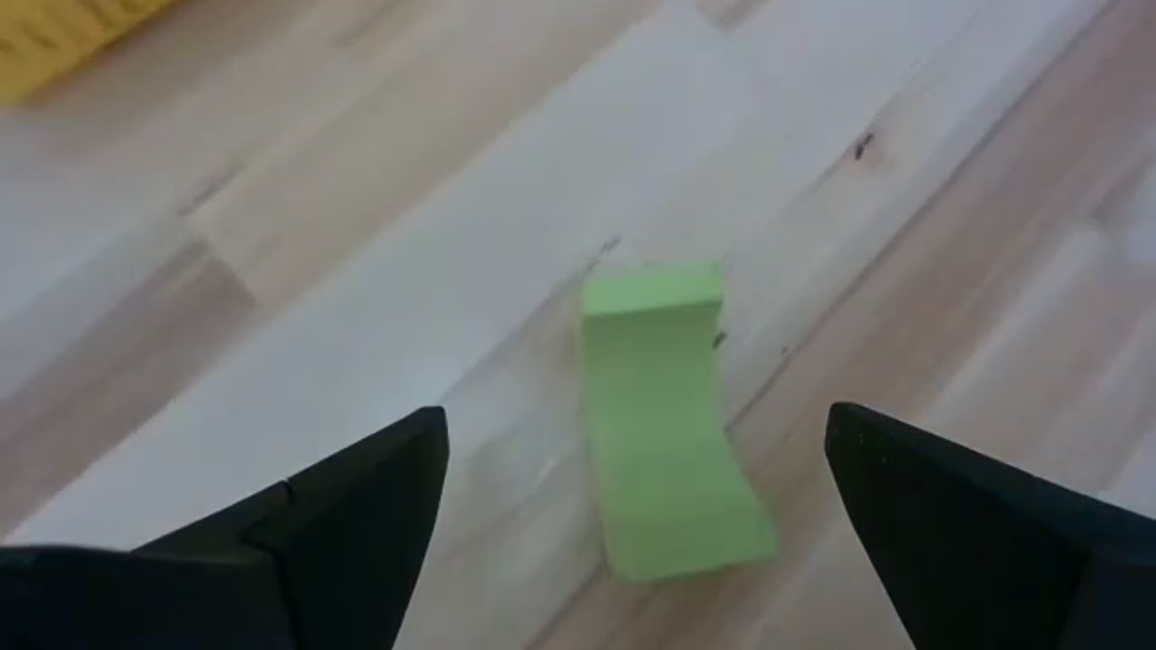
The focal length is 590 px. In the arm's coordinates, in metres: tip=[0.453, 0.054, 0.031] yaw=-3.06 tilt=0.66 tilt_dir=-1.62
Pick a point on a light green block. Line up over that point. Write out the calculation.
Light green block: pixel (667, 425)
Where the gripper would land: (623, 443)
Offset right in the image ~ 0.010 m
Offset up in the image ~ 0.004 m
Image right, in the arm's axes = (cos(yaw), sin(yaw)) = (cos(-3.06), sin(-3.06)) = (-0.997, -0.082)
Image up, in the arm's axes = (-sin(yaw), cos(yaw)) = (0.082, -0.997)
Move = offset right * image right + offset up * image up = 0.010 * (-0.997, -0.082) + 0.004 * (0.082, -0.997) = (-0.010, -0.005) m
New position = tip + move = (0.453, 0.054) + (-0.010, -0.005) = (0.443, 0.049) m
Length of the move = sqrt((-0.010)**2 + (-0.005)**2) = 0.011 m
Lined up before the move (within 0.02 m)? 0.011 < 0.02, so yes
